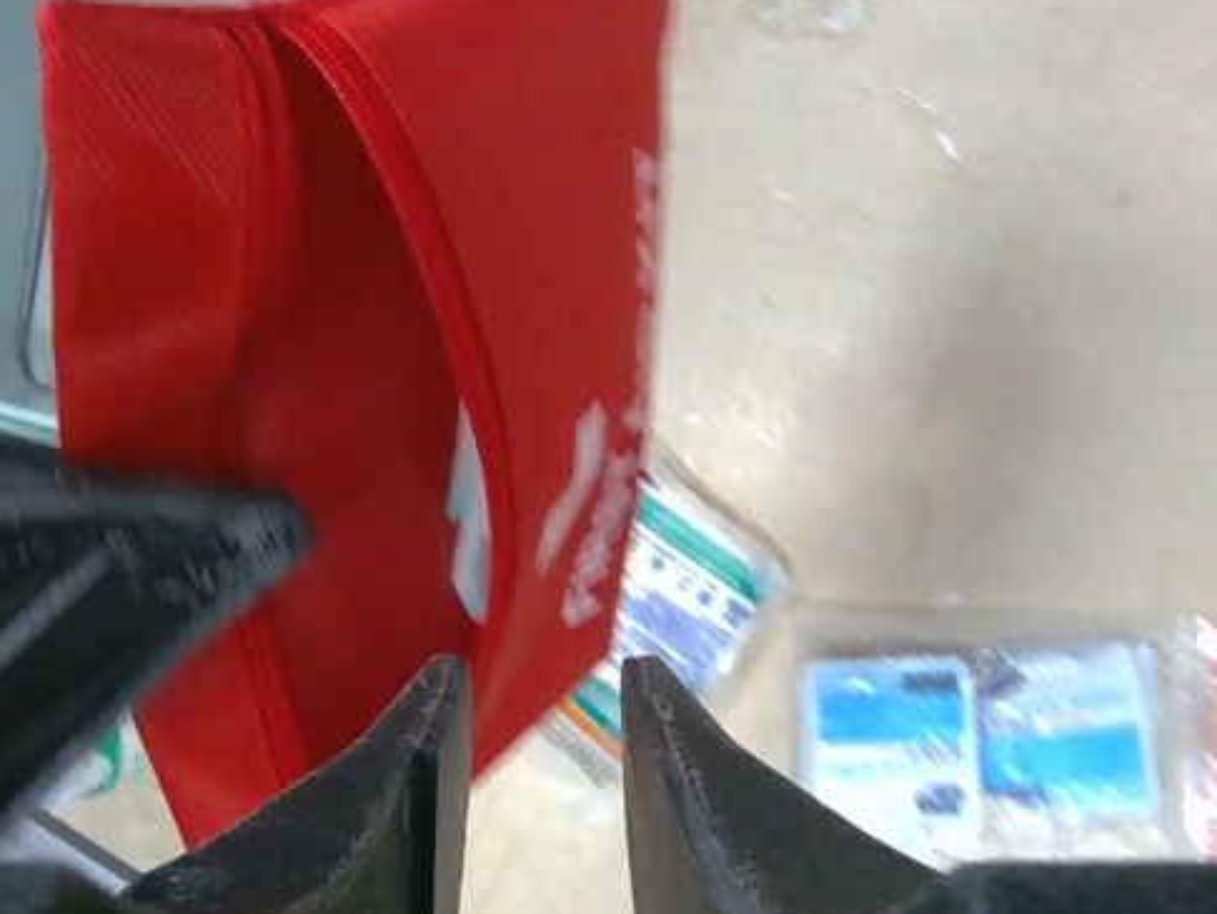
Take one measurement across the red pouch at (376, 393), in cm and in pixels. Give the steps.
Real size: about 9.8 cm
Edges: (62, 407), (647, 382)
Size in the image = sqrt((647 - 62)^2 + (407 - 382)^2) = 586 px
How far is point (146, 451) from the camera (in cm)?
16.7
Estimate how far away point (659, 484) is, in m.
0.371
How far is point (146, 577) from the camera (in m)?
0.171
